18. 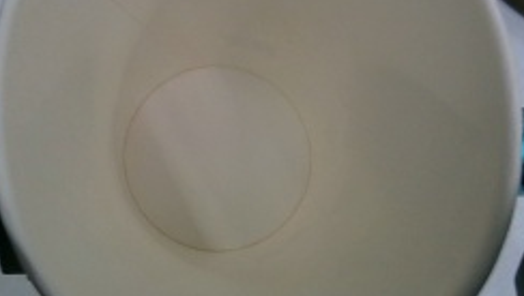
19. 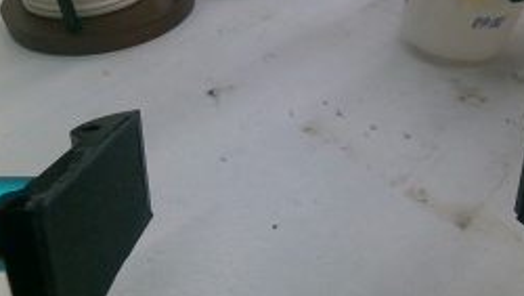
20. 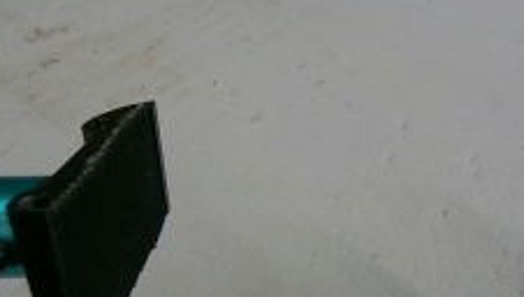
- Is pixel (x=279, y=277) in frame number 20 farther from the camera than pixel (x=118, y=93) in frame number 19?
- No
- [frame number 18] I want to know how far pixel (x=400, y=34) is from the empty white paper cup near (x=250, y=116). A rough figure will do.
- 44 millimetres
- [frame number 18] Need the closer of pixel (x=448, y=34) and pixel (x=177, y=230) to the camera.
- Pixel (x=448, y=34)
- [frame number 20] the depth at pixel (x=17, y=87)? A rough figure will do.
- 232 millimetres
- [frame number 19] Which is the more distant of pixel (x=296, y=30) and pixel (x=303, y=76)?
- Pixel (x=296, y=30)
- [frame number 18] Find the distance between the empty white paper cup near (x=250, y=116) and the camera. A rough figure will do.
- 117 millimetres
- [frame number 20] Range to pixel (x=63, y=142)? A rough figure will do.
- 201 millimetres
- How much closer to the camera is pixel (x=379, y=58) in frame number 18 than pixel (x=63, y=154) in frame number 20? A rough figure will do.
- 105 millimetres
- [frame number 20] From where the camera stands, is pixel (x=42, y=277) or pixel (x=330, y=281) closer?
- Pixel (x=42, y=277)
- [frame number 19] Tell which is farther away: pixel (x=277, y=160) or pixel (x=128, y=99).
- Pixel (x=128, y=99)
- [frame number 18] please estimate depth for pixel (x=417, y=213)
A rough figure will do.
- 83 millimetres
